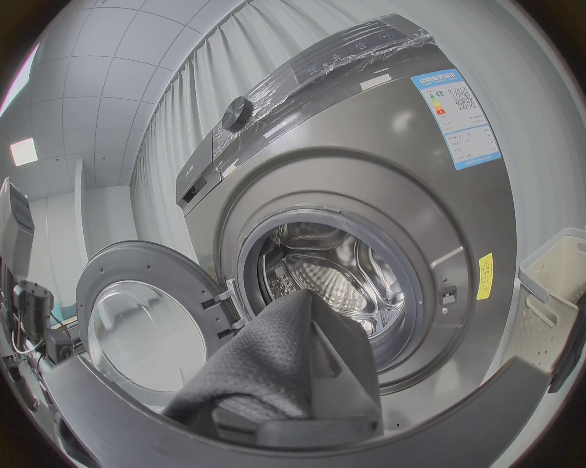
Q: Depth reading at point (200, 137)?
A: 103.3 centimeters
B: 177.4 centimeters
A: A
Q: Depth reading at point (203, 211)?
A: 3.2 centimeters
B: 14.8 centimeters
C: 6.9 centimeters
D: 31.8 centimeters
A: D
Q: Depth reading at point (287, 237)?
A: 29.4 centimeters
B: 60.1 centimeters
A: B
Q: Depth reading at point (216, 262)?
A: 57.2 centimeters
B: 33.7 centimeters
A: B
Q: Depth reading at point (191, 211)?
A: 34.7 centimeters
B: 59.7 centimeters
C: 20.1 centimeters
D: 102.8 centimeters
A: A
